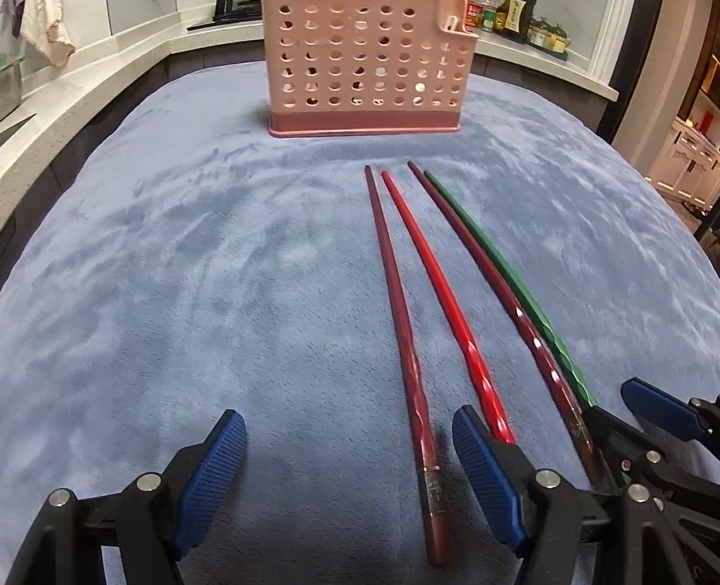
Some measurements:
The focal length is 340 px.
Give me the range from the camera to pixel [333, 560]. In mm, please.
96 mm.
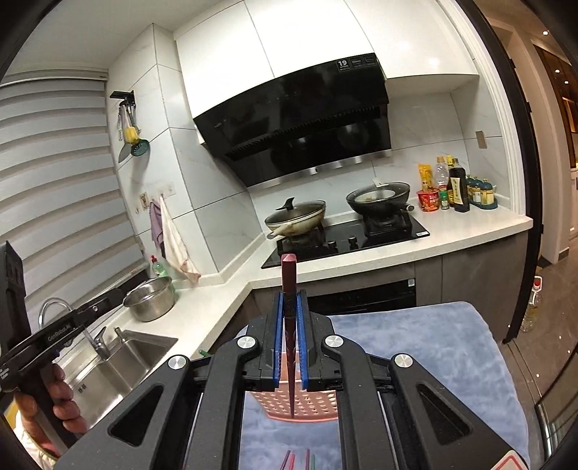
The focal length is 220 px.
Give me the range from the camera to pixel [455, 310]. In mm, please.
442 mm.
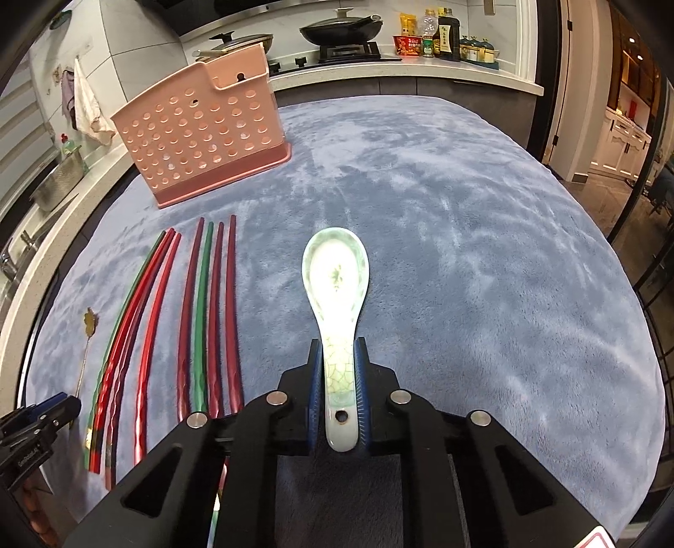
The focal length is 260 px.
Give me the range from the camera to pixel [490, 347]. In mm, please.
114 mm.
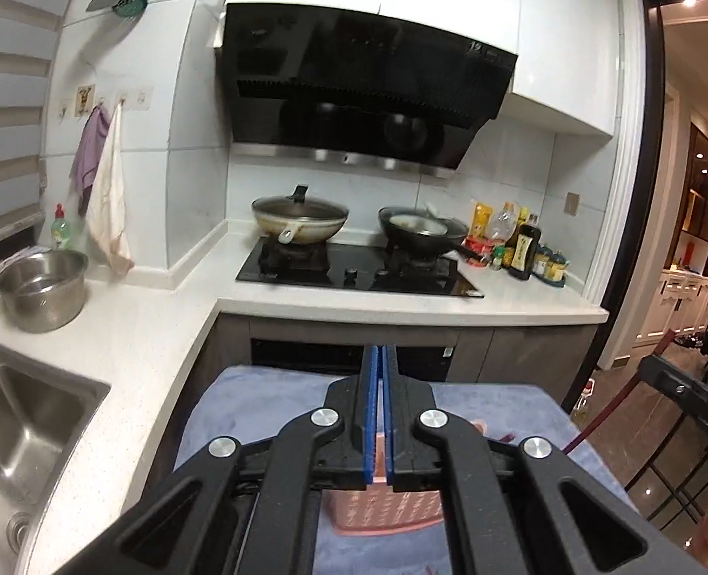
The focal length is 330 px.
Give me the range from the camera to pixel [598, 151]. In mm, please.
1004 mm.
